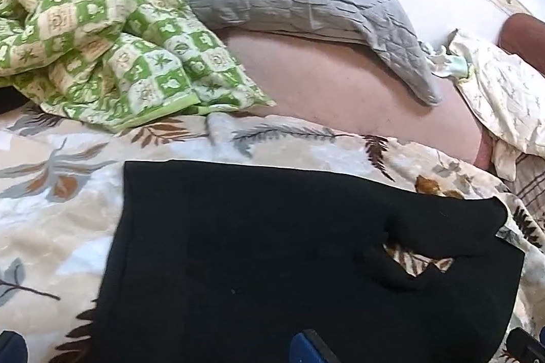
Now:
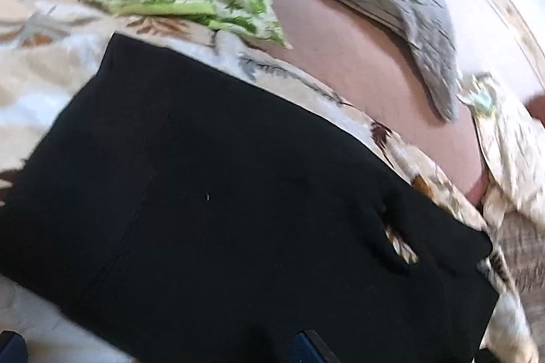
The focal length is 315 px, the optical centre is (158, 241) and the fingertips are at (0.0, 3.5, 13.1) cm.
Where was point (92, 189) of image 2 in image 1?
[149, 313]
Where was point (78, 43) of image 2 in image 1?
[100, 184]
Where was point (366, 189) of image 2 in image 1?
[366, 228]
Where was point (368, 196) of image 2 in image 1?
[368, 235]
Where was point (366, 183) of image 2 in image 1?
[365, 220]
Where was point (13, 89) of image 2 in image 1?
[66, 244]
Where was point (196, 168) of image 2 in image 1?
[221, 269]
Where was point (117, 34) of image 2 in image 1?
[128, 161]
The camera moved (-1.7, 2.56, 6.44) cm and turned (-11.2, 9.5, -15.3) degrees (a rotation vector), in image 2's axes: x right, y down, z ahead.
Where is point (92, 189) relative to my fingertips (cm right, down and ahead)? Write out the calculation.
In image 1: (149, 313)
Lens distortion: small
Corrected for the turn = (149, 313) rotated by (11.2, -9.5, 15.3) degrees = (87, 240)
Disparity in y = 240 − 189 = 51 px
Pixels from centre = 240 − 241 = -1 px
Depth = (focal length × move down − pixels from centre × move ahead) ÷ disparity = (315 × 2.56 − (-1) × 6.44) ÷ 51 = (806.4 − (-6.44)) ÷ 51 = 812.84 ÷ 51 = 15.9 cm
Right of the camera = (x − centre x) × depth ÷ focal length = (92 − 158) × 15.9 ÷ 315 = -3.3 cm
Down from the camera = (y − centre y) × depth ÷ focal length = (189 − 241) × 15.9 ÷ 315 = -2.6 cm
Offset = (right, down, depth) − fingertips = (-3.3, -2.6, 15.9) − (0.0, 3.5, 13.1) = (-3.3, -6.1, 2.8) cm
If I closed now, would that point be between the fingertips? no
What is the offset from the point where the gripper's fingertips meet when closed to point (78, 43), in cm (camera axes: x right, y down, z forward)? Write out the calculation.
In image 1: (100, 184)
Lens distortion: too large to triangulate
Estimated depth ≈ 20.6 cm
Right of the camera ≈ -6.2 cm
Down from the camera ≈ -15.5 cm
Offset = (right, down, depth) − fingertips = (-6.2, -15.5, 20.6) − (0.0, 3.5, 13.1) = (-6.2, -19.0, 7.5) cm
If I closed now, would that point be between the fingertips? no
